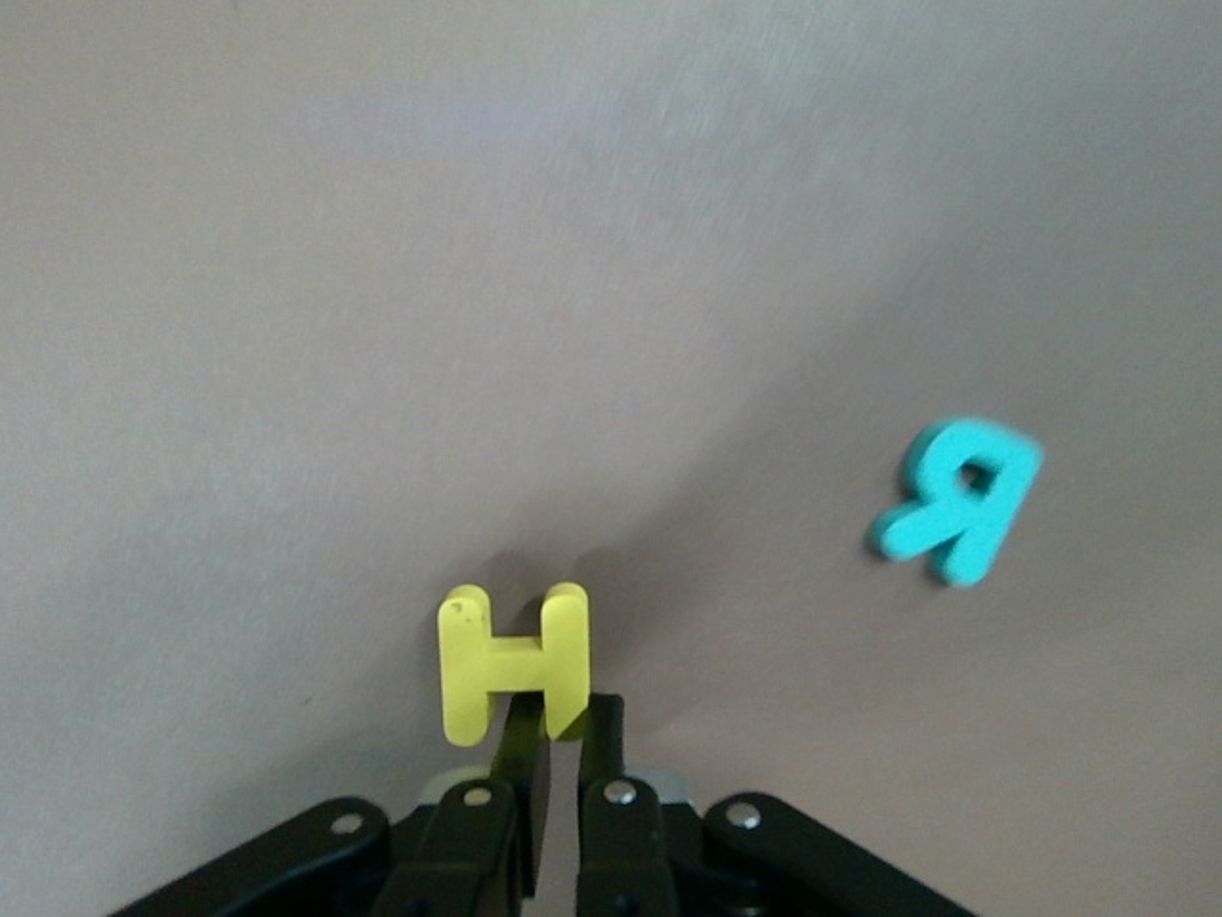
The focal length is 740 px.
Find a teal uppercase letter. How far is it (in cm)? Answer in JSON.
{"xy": [969, 469], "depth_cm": 16.8}
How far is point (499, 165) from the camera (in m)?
0.15
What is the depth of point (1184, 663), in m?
0.18
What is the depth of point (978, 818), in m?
0.18
